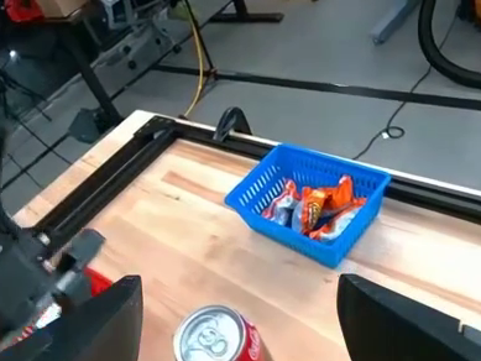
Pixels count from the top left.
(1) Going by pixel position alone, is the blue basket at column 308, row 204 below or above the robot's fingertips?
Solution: In the picture, the blue basket at column 308, row 204 is above the robot's fingertips.
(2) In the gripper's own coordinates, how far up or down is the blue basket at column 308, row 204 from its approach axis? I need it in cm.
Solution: Move 8.2 centimeters down.
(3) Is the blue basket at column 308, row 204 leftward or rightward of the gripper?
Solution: I'm going with right.
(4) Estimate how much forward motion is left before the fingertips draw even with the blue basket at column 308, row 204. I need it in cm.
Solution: 32.8 centimeters.
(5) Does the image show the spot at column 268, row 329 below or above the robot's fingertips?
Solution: The spot at column 268, row 329 appears below the robot's fingertips in the image.
